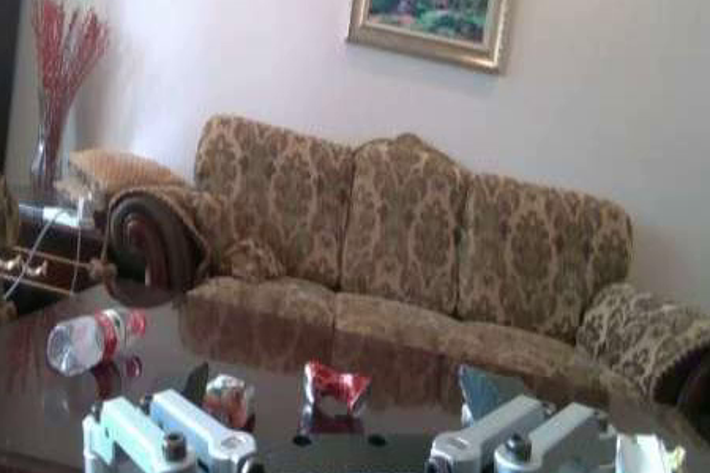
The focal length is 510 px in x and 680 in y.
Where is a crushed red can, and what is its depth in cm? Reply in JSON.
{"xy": [322, 382], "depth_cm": 85.0}
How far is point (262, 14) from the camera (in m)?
2.683
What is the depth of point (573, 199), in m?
2.310
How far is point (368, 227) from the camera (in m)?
2.346
